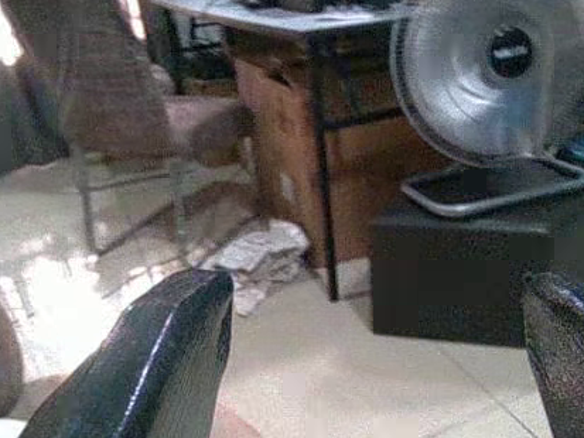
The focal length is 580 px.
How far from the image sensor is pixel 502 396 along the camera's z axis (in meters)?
1.088

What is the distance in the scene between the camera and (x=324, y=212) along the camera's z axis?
133.8 centimetres

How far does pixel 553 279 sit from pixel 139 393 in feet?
0.219

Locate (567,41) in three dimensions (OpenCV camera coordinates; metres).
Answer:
(0.538, -0.347, 1.103)

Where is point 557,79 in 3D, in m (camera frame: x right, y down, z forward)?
(0.526, -0.276, 1.117)

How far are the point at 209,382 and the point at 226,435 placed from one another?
2.045ft

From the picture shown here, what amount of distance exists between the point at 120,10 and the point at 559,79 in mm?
945

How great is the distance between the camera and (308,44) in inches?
46.61

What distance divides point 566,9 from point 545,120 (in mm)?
214

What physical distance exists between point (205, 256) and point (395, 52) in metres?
0.832

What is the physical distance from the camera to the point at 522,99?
111.6cm

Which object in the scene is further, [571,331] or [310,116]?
[310,116]

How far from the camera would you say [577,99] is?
1.119 metres

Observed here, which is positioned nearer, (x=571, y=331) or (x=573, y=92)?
(x=571, y=331)

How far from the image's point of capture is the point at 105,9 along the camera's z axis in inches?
51.38

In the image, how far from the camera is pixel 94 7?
131.1 centimetres

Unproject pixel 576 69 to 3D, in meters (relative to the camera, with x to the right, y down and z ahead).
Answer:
(0.562, -0.296, 1.115)

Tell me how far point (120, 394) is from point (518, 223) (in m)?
1.124

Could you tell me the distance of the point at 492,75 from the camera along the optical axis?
109.8 centimetres

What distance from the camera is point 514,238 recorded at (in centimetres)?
109.0
